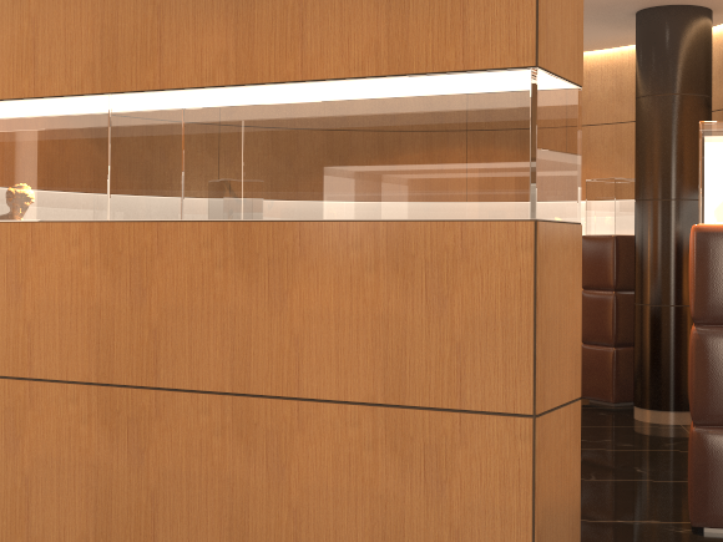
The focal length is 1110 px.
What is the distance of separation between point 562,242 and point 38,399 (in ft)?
5.90

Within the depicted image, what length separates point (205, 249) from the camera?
3.37 metres

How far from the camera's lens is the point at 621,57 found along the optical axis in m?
10.5

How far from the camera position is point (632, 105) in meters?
10.4

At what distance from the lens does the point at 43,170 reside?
145 inches

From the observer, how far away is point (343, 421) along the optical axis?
316 centimetres

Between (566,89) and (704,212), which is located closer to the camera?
(566,89)

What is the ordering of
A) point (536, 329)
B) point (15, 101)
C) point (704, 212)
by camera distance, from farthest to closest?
1. point (704, 212)
2. point (15, 101)
3. point (536, 329)

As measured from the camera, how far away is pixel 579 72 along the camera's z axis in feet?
10.4

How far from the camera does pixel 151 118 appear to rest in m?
3.47

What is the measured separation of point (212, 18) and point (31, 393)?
136 centimetres

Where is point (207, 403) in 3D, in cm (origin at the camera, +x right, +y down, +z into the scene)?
(-46, 39, 338)

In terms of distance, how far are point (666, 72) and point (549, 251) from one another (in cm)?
608

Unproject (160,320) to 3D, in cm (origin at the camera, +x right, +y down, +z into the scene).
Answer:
(-61, 15, 346)

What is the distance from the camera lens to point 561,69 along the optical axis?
3033mm

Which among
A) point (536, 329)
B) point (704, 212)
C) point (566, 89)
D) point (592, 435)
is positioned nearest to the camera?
point (536, 329)

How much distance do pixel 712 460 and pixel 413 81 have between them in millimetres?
3036

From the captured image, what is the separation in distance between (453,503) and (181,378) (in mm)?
948

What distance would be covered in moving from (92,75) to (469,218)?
54.3 inches

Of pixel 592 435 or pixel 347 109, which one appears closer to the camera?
pixel 347 109

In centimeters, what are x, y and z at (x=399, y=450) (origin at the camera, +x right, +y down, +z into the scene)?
(11, 49, 307)

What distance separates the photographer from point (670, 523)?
5.49 metres
